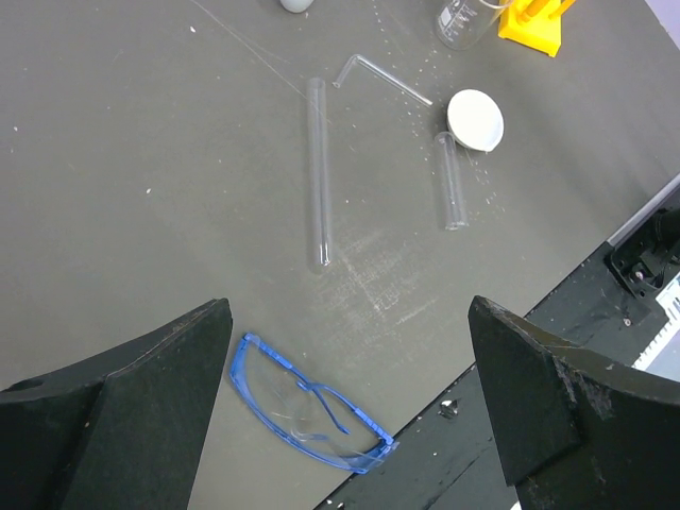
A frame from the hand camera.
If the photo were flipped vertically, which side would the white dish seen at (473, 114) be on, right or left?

right

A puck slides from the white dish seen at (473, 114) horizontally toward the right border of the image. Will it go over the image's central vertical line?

no

